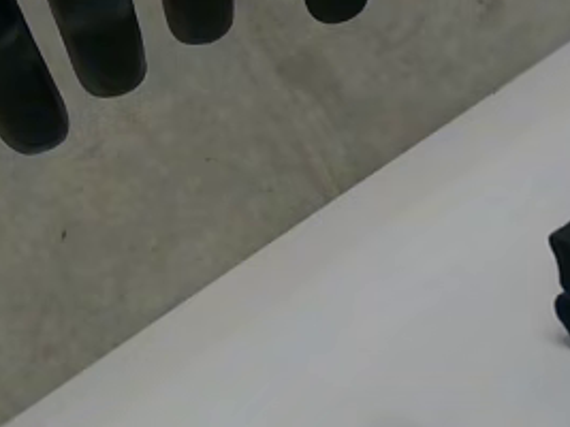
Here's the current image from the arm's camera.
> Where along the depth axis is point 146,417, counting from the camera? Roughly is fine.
51 centimetres
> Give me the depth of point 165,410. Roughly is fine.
50 centimetres
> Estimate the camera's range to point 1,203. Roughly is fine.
68 centimetres
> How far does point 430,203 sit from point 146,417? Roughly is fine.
24 centimetres
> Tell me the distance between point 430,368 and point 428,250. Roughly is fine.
15 centimetres
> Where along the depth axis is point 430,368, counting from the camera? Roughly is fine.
36 centimetres
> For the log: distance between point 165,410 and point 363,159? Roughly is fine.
33 centimetres
